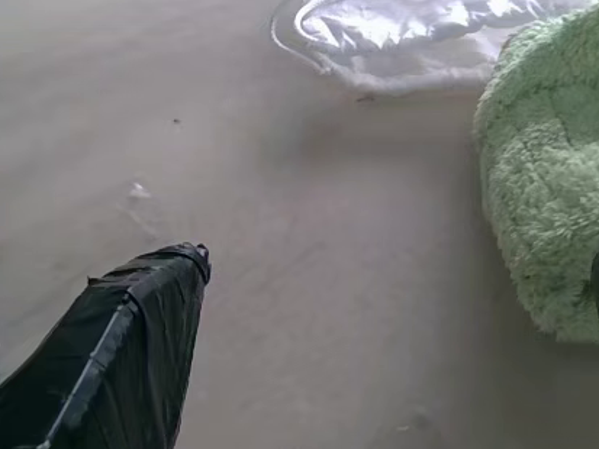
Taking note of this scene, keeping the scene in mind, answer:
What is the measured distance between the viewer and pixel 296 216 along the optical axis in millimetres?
213

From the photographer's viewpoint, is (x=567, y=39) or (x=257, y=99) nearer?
(x=567, y=39)

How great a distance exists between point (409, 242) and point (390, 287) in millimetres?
20

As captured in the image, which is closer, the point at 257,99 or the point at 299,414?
the point at 299,414

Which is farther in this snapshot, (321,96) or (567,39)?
(321,96)

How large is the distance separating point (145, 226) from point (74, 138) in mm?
77

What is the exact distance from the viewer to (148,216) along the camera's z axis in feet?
0.723

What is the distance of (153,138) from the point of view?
0.834 ft

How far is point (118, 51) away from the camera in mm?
312

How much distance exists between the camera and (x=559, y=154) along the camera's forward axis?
6.23 inches

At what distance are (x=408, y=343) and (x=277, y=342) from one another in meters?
0.041

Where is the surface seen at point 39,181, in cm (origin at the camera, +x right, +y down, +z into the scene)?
(-10.9, -1.8, 24.8)

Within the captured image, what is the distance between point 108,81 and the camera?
11.53 inches

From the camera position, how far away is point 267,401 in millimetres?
170

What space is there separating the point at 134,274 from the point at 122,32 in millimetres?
277

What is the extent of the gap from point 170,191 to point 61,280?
0.167ft

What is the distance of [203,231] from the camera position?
213 mm

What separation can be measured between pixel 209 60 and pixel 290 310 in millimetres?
154

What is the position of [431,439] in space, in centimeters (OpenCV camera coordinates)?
(3.5, 5.8, 15.2)

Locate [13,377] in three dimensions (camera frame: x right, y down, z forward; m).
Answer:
(-0.031, 0.017, 0.064)

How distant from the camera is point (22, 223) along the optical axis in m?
0.233
